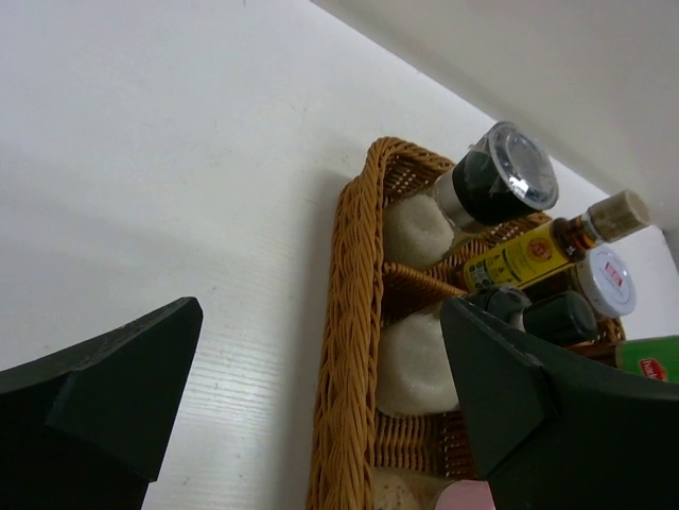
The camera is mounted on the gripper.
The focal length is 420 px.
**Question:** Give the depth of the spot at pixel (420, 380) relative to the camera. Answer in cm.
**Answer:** 24.0

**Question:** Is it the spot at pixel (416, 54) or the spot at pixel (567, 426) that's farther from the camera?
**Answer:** spot at pixel (416, 54)

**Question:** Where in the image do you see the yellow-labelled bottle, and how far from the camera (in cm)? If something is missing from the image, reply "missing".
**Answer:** (530, 250), 31.3 cm

